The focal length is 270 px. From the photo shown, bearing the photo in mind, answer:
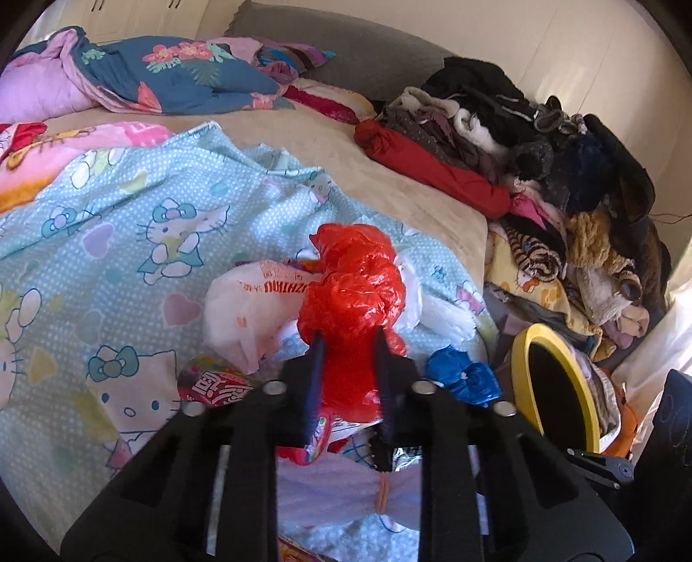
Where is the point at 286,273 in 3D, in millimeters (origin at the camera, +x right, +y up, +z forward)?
(-37, 1, 166)

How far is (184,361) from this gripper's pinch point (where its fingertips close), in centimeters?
11.6

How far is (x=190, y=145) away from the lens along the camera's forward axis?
315mm

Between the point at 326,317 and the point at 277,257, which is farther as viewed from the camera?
the point at 277,257

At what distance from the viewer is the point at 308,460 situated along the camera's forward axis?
0.10 m

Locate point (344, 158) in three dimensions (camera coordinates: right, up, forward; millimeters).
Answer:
(-2, 288, 615)

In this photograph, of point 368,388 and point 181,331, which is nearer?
point 368,388

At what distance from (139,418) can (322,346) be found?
133mm

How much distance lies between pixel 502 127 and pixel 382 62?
0.82 meters

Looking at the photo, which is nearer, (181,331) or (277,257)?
(181,331)

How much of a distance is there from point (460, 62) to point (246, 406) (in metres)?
1.25

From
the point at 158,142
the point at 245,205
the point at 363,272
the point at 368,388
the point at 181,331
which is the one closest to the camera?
the point at 368,388

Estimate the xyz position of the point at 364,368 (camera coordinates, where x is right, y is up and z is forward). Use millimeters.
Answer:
(8, -42, 114)

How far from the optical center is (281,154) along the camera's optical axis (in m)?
0.37

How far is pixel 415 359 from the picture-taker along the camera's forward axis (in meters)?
0.23

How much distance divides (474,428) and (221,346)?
5.38 inches

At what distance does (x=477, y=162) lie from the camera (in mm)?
779

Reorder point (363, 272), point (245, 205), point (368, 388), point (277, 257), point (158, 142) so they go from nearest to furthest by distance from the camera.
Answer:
point (368, 388)
point (363, 272)
point (277, 257)
point (245, 205)
point (158, 142)

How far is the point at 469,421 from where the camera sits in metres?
0.07

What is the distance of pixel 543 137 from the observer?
667 millimetres

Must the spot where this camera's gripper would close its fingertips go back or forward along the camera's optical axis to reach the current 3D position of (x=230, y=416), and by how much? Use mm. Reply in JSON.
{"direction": "back", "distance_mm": 63}

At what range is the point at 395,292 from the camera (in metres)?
0.14

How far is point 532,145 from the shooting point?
63.2cm

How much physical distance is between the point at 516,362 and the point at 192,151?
45.4 centimetres

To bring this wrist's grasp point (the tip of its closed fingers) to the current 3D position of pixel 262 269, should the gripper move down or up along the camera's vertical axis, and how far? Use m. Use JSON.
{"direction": "up", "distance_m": 0.038}

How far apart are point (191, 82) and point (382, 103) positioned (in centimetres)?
100.0

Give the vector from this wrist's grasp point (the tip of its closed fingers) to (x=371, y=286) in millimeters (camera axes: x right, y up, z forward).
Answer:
(13, 29, 0)
